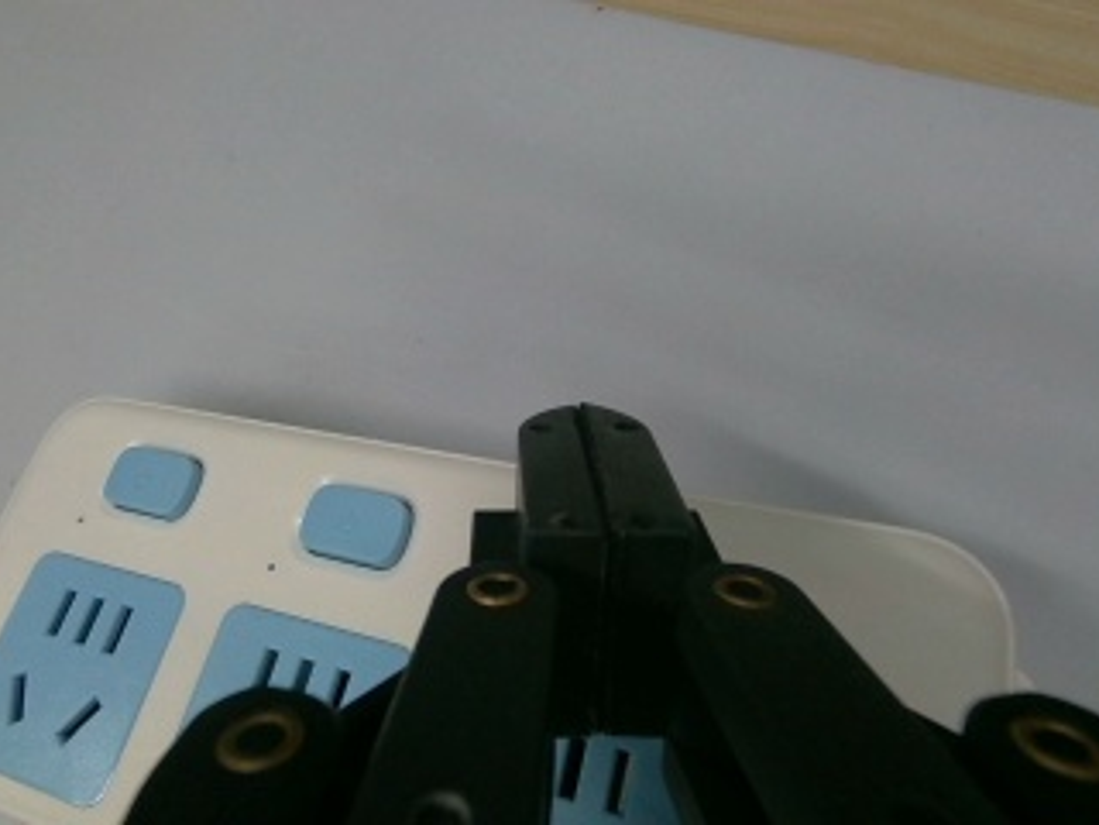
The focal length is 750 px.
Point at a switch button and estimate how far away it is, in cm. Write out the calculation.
Position in the image: (355, 524)
Edge pixels: (348, 560), (365, 490)
Size in pixels = √((365 - 348)² + (560 - 490)²) = 72 px
True size ≈ 1.1 cm
Depth = focal length · true size / size in pixels = 750 · 1.1 / 72 = 11.5 cm
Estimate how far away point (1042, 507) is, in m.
0.120
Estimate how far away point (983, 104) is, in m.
0.153
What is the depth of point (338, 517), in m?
0.120
